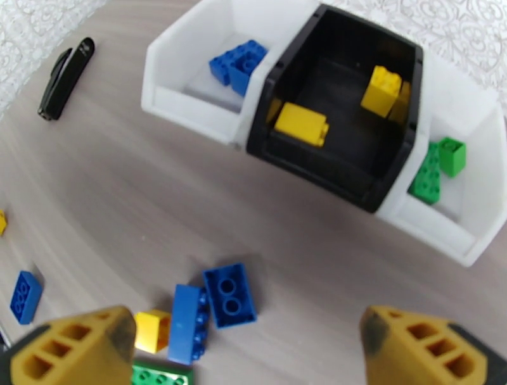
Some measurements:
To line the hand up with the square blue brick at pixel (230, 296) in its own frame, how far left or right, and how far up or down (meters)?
0.018 m left and 0.073 m down.
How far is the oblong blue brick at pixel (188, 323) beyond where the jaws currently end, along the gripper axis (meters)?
Approximately 0.055 m.
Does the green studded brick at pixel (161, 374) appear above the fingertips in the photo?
Nope.
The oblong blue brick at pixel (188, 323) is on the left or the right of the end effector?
Left.
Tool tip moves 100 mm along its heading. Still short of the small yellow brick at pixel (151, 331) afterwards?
Nope.
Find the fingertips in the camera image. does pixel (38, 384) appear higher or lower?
Lower.
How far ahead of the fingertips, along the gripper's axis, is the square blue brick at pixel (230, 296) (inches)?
Approximately 3.1 in.
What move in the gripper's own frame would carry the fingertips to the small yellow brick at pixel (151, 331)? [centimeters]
8.0 cm left, 9.0 cm down and 4.9 cm forward.
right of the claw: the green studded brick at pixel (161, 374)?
Nope.
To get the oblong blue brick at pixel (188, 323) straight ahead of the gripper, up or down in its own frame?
Down.
